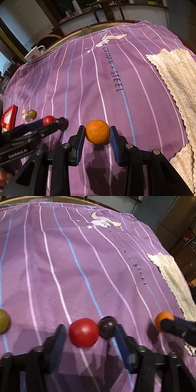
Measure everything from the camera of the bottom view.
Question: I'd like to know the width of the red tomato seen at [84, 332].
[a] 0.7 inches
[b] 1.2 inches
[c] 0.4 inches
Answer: [b]

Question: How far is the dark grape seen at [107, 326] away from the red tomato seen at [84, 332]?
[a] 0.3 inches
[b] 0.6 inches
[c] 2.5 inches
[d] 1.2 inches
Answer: [d]

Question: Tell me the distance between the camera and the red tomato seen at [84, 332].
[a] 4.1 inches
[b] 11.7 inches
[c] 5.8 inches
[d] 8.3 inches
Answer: [a]

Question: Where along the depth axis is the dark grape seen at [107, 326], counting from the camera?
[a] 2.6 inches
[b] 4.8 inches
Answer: [b]

